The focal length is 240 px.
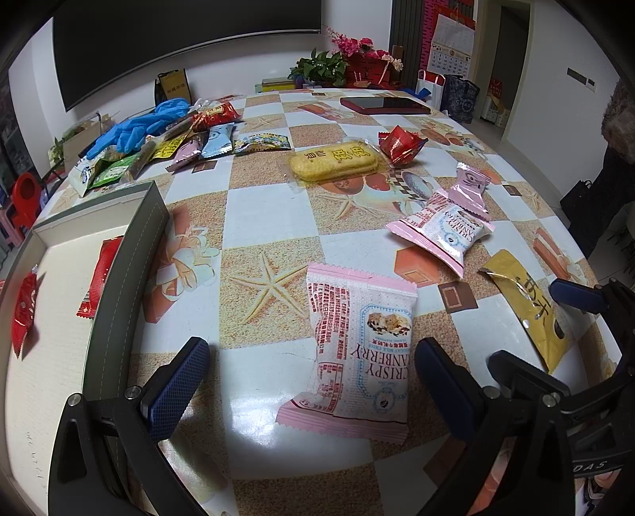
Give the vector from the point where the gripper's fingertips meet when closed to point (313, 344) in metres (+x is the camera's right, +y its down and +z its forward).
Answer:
(0.001, 0.000, -0.017)

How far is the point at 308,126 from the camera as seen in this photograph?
266 mm

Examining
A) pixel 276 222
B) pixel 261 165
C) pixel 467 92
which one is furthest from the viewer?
pixel 467 92

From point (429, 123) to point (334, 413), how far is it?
411 mm

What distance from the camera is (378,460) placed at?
0.261 ft

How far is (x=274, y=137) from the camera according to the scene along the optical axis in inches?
9.14

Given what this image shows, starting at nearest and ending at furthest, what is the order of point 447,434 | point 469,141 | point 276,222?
1. point 447,434
2. point 276,222
3. point 469,141

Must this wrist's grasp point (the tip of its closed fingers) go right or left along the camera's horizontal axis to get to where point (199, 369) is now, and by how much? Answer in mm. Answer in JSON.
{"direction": "left", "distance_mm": 49}

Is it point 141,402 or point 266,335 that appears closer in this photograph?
point 141,402

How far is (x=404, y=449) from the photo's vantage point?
0.08 meters

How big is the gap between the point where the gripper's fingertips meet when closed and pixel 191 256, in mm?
90

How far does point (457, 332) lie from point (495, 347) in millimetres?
30

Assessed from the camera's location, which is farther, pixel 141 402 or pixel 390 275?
pixel 390 275

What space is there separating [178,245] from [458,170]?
0.856 feet

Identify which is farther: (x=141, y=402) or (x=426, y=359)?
(x=426, y=359)

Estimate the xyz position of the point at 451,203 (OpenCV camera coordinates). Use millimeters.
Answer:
(105, -51, 157)

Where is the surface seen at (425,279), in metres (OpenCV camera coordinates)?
(0.067, 0.005, 0.134)

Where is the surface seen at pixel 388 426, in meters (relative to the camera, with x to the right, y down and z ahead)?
(0.032, 0.065, 0.083)

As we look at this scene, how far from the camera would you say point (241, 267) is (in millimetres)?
139

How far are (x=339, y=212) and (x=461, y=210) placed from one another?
3.57 inches

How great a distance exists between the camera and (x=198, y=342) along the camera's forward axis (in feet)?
0.32

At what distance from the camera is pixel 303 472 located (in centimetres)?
7.7

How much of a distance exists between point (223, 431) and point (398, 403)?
0.250 ft

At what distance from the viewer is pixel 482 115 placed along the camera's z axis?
89.97 inches

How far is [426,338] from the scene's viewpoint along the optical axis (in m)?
0.10

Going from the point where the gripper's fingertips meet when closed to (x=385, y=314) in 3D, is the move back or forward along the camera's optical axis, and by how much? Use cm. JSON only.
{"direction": "back", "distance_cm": 2.7}

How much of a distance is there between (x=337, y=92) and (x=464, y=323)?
0.47m
